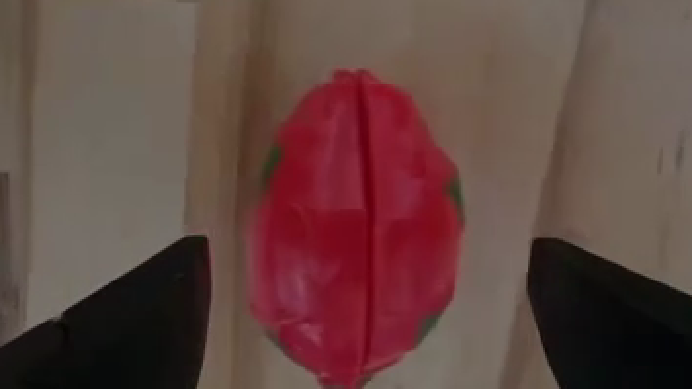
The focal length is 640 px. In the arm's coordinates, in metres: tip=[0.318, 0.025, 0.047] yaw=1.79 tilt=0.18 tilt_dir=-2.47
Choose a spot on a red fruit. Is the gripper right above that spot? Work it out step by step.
Red fruit: at (358, 233)
Spot straight below the gripper: (371, 256)
Offset right in the picture ≈ -0.002 m
Offset up in the picture ≈ 0.004 m
Picture right, in the arm's axes = (cos(yaw), sin(yaw)) = (cos(1.79), sin(1.79)) = (-0.217, 0.976)
Picture up, in the arm's axes = (-sin(yaw), cos(yaw)) = (-0.976, -0.217)
Move = offset right * picture right + offset up * picture up = -0.002 * (-0.217, 0.976) + 0.004 * (-0.976, -0.217) = (-0.003, -0.003) m
Target = tip + move = (0.318, 0.025) + (-0.003, -0.003) = (0.315, 0.022) m
Length of the move = sqrt((-0.003)^2 + (-0.003)^2) = 0.004 m
Lined up (within 0.02 m)? 0.004 < 0.02, so yes
